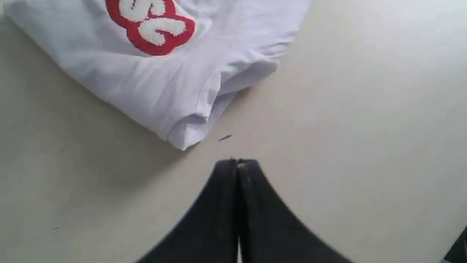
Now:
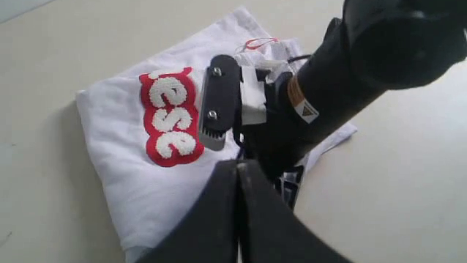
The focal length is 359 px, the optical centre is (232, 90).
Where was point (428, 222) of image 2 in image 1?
[401, 163]
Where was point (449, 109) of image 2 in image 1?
[435, 37]
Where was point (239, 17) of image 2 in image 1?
out of view
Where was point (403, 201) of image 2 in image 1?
[377, 140]
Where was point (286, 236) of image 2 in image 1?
on the gripper
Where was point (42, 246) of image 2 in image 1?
out of view
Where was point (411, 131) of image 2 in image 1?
[393, 62]
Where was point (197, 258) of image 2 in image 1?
on the gripper
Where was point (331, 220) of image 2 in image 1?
[298, 161]
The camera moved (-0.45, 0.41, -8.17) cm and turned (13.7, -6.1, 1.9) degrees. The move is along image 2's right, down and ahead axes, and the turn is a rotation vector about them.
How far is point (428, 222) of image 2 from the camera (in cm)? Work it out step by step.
Same point in image 1: (401, 163)
Lens distortion: small
Corrected for the turn = (401, 163) rotated by (-13.7, 6.1, -1.9) degrees = (472, 259)
Disparity in x = 472 − 428 = 44 px
Pixels from centre = 472 − 232 = 240 px
Depth = (focal length × move right − pixels from centre × move ahead) ÷ disparity = (359 × (-0.45) − 240 × (-8.17)) ÷ 44 = (-161.55 − (-1960.8)) ÷ 44 = 1799.25 ÷ 44 = 40.9 cm
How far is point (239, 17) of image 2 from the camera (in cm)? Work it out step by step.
Same point in image 1: out of view, so can't triangulate
Depth by eye ≈ 58.0 cm
